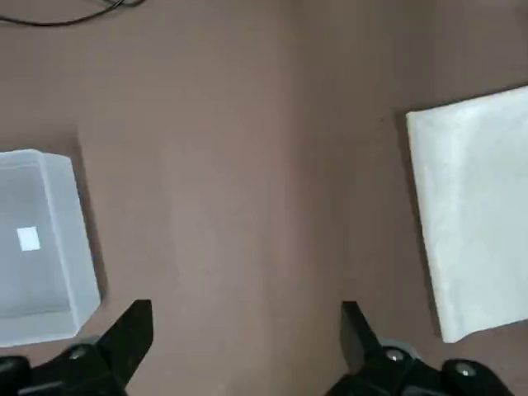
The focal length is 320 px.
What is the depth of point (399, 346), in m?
0.661
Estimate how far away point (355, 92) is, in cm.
60.2
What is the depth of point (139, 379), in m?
0.658
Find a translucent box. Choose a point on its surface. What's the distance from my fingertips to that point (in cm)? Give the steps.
Where the fingertips would meet: pixel (248, 306), depth ≈ 15.6 cm
Translucent box: pixel (50, 297), depth ≈ 62.7 cm
Ahead = object depth - fingertip depth = 62.7 - 15.6 = 47.1 cm
Right of the fingertips ≈ -41.6 cm
Down from the fingertips ≈ 13.7 cm
Distance = sqrt(ahead^2 + right^2 + down^2) = sqrt(47.1^2 + (-41.6)^2 + 13.7^2) = 64.3 cm
